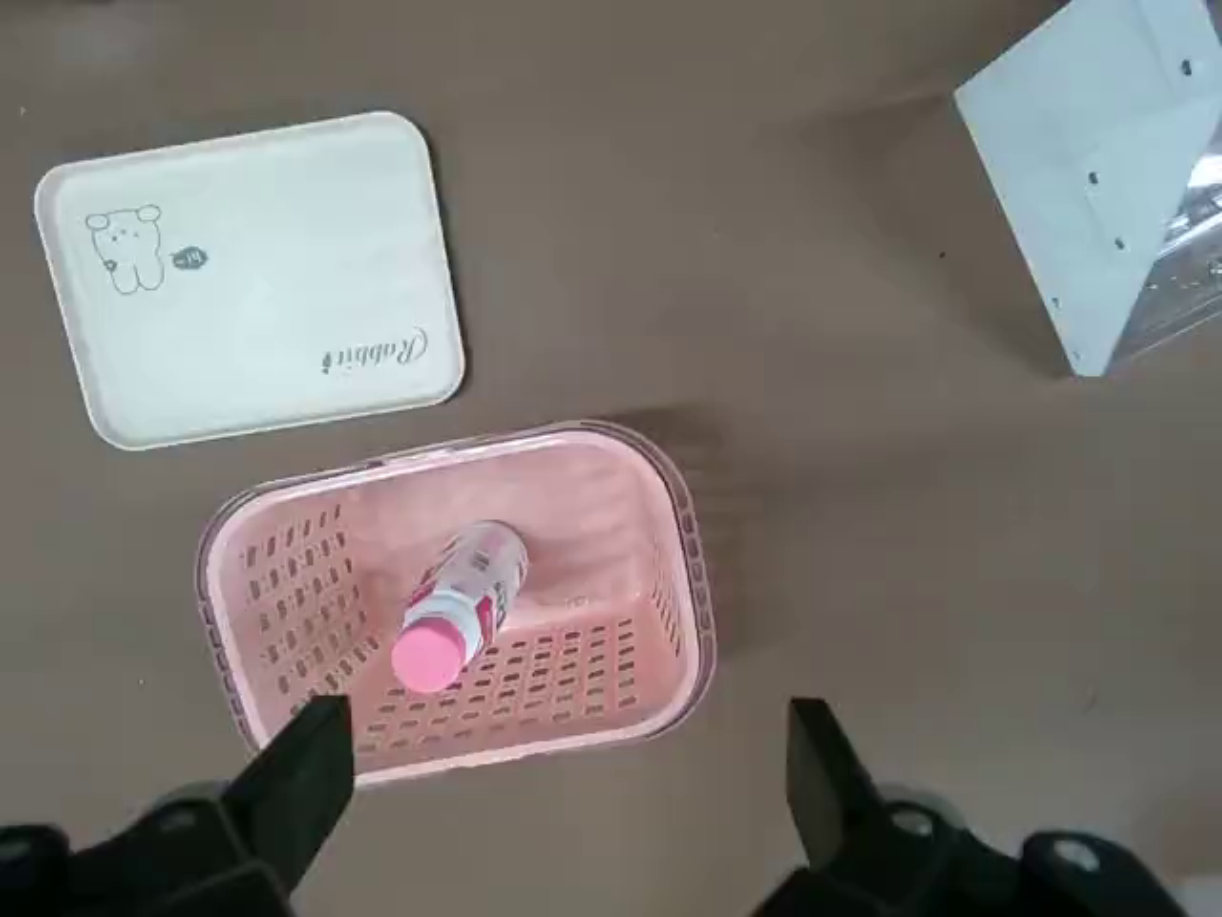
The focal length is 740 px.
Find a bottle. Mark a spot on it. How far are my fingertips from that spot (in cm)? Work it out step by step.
Where the fingertips would meet: at (575, 709), depth ~ 15.6 cm
Bottle: at (459, 608), depth ~ 43.4 cm
Ahead = object depth - fingertip depth = 43.4 - 15.6 = 27.8 cm
Right of the fingertips ~ -8.2 cm
Down from the fingertips ~ 3.1 cm
Total distance = sqrt(ahead**2 + right**2 + down**2) = sqrt(27.8**2 + (-8.2)**2 + 3.1**2) = 29.1 cm
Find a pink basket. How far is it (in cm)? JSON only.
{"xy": [671, 593], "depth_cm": 47.0}
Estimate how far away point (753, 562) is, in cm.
60.9
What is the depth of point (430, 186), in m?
0.560
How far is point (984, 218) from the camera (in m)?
0.563
